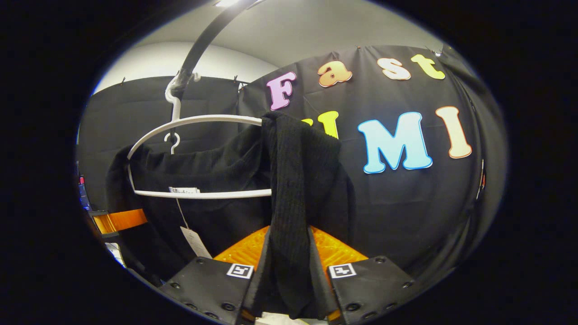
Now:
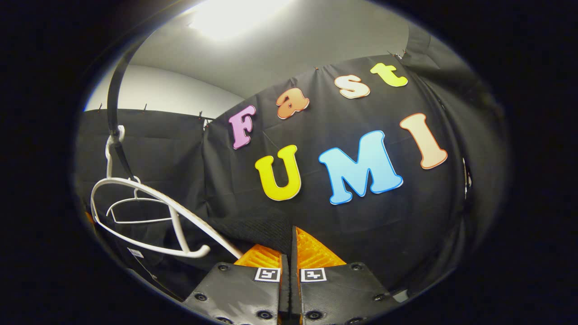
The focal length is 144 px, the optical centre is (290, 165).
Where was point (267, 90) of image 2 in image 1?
[308, 60]
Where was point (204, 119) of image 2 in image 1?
[239, 83]
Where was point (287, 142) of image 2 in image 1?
[328, 108]
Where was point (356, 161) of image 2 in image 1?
[393, 135]
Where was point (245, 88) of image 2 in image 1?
[281, 59]
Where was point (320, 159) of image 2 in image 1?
[359, 128]
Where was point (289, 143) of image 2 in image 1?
[330, 109]
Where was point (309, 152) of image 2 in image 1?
[349, 120]
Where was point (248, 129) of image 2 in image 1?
[287, 93]
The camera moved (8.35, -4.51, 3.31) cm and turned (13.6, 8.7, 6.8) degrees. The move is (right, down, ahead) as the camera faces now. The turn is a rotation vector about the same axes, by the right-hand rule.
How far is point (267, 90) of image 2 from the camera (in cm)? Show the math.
Match in image 1: (308, 60)
Lens distortion: too large to triangulate
Estimated depth ≈ 101.1 cm
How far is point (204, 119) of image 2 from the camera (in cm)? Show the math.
Match in image 1: (239, 83)
Lens distortion: too large to triangulate
Estimated depth ≈ 124.1 cm
